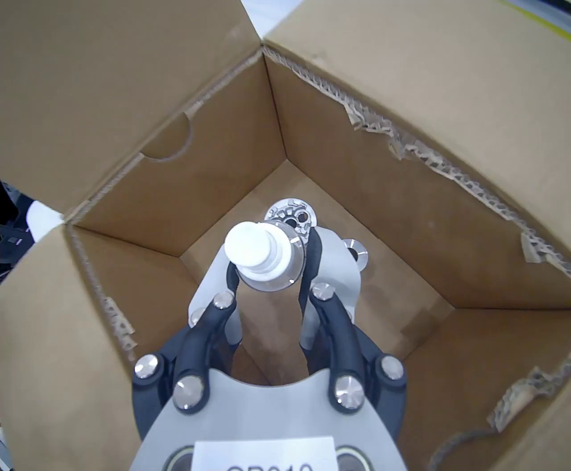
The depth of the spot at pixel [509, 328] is 15.1 centimeters.
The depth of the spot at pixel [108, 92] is 15.0 centimeters.
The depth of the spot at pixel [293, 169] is 32.9 centimeters.
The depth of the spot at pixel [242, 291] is 29.3 centimeters.
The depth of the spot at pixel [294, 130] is 24.9 centimeters.
